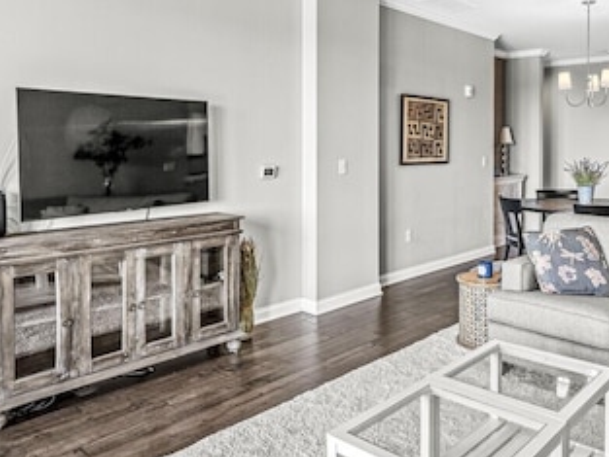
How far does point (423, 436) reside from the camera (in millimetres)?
2102

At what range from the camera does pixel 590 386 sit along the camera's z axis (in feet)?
6.99

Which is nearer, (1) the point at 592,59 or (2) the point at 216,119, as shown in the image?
(2) the point at 216,119

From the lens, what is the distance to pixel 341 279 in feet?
15.7

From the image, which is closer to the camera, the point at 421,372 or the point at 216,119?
the point at 421,372

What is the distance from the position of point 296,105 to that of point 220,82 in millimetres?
700

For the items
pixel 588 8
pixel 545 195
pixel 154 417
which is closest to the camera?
pixel 154 417

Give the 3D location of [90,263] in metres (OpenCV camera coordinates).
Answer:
(-1.03, 0.15, 3.06)

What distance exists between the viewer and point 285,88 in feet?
14.3

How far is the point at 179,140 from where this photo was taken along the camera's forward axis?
3699 millimetres

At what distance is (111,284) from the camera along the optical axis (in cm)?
318

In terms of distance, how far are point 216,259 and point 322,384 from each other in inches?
37.7

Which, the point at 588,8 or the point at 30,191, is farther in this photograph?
the point at 588,8

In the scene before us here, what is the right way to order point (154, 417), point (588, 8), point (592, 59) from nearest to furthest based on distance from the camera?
point (154, 417) → point (588, 8) → point (592, 59)

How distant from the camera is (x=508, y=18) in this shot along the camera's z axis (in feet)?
18.9

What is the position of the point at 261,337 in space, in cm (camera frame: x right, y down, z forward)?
(-26, 71, 409)

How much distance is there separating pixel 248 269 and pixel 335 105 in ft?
4.86

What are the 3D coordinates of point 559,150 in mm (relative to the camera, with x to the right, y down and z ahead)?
(3830, -1167, 8419)

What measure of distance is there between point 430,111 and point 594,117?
151 inches

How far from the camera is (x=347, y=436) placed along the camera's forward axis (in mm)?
1795

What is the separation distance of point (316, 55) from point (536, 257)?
2.22 metres

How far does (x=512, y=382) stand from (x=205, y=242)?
1870 millimetres

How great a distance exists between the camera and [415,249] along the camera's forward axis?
5743 millimetres
